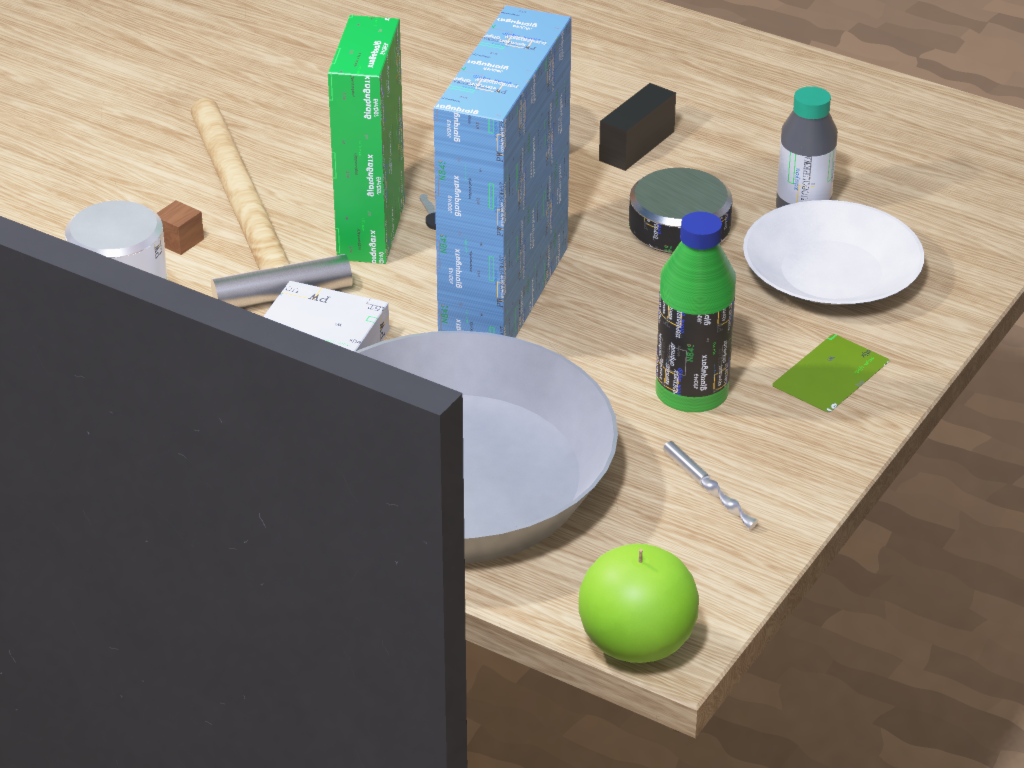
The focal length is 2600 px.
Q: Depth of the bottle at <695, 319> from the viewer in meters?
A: about 1.93 m
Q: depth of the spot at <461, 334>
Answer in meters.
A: about 1.98 m
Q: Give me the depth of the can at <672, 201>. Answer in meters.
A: about 2.14 m
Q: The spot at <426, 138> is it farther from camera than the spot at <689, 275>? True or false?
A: true
